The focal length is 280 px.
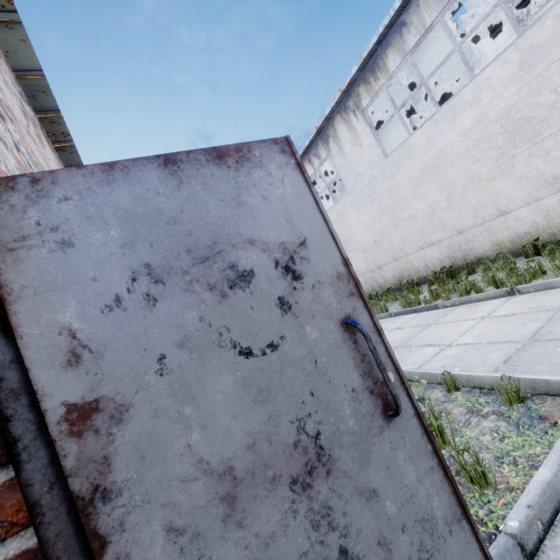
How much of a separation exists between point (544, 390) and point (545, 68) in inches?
313

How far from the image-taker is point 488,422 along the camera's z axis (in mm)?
2281

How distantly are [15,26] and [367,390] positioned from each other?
433 centimetres

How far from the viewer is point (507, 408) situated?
7.69 ft

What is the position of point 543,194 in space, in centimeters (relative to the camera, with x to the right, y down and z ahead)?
(668, -216, 709)

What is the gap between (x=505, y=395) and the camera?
2.32 meters

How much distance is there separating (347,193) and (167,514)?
13272 millimetres

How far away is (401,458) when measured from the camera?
1.12 meters

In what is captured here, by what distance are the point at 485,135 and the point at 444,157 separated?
3.82 feet

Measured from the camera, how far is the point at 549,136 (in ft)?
21.8

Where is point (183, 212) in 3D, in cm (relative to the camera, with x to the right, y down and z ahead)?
(-36, -25, 104)

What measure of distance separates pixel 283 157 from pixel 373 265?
40.6ft

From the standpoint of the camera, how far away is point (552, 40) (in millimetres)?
6102

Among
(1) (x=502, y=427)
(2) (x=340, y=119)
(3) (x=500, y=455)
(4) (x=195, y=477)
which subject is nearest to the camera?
(4) (x=195, y=477)

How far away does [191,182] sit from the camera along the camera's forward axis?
1086 mm

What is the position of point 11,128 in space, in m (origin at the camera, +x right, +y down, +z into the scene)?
(-1.76, -1.00, 1.84)

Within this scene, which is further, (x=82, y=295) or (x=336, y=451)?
(x=336, y=451)

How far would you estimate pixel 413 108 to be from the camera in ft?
53.1

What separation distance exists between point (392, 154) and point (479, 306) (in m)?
7.07

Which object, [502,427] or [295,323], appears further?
[502,427]

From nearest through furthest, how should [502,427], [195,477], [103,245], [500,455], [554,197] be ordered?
1. [195,477]
2. [103,245]
3. [500,455]
4. [502,427]
5. [554,197]

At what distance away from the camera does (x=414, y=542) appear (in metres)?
1.05
